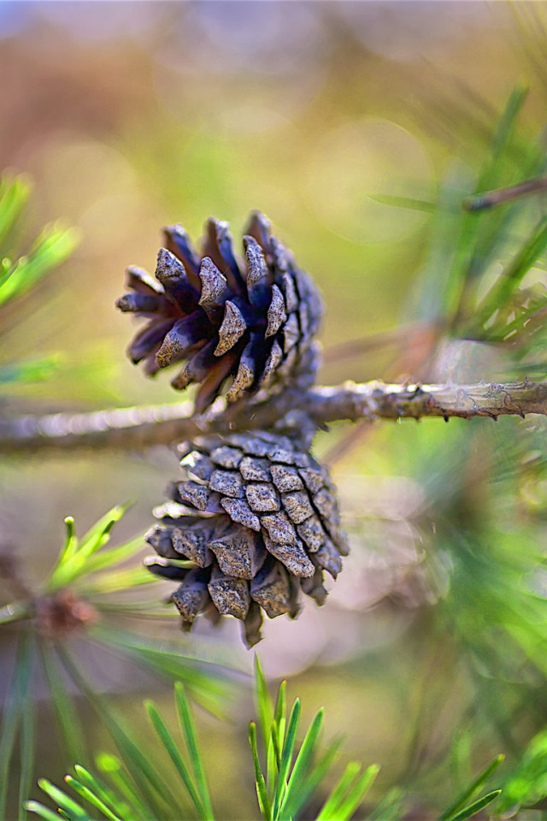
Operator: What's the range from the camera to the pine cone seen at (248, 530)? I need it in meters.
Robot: 0.177
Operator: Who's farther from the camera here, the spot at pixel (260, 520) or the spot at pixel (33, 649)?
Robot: spot at pixel (33, 649)
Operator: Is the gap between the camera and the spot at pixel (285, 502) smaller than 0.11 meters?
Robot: no
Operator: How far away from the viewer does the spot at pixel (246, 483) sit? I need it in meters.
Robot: 0.179
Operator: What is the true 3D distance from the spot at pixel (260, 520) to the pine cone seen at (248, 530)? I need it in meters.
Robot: 0.004
